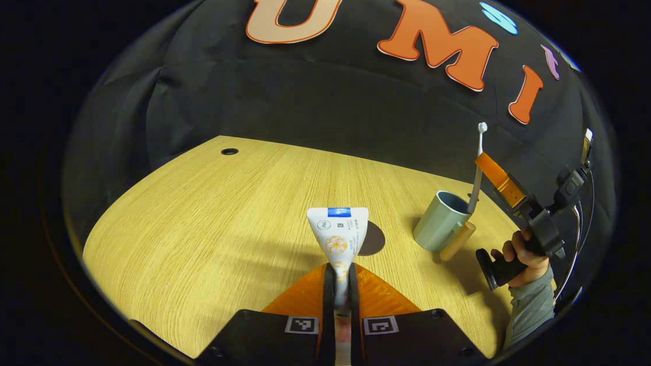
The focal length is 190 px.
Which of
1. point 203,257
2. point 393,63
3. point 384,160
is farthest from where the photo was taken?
point 384,160

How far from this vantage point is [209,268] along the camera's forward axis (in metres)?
0.20

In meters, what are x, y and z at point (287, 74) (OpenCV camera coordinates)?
(-0.128, -0.386, 0.485)

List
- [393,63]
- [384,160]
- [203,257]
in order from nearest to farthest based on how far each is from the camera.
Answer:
[203,257]
[393,63]
[384,160]

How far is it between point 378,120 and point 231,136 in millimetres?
540

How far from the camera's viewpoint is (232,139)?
24.13 inches

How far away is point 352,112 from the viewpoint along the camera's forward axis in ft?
1.82

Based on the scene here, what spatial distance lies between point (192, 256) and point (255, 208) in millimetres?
163

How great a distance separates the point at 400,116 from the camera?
1.780 feet

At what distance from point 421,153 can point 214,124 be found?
2.642 ft

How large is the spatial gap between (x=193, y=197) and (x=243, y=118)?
1.300 feet

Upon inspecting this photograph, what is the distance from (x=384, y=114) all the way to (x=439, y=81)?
24.2 cm

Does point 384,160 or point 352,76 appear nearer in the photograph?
point 352,76

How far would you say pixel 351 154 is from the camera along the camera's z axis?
2.153ft

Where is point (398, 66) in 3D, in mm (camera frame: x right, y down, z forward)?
(213, -412, 431)

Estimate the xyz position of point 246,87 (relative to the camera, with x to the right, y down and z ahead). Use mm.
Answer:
(-273, -367, 509)

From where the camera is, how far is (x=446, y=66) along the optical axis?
0.39m

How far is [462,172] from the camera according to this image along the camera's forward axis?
25.34 inches

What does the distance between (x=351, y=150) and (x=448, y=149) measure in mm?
382

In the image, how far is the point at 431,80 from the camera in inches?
17.41

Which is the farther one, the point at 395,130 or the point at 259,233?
the point at 395,130

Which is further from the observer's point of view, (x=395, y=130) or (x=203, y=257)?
(x=395, y=130)

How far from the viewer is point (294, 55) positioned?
0.44m
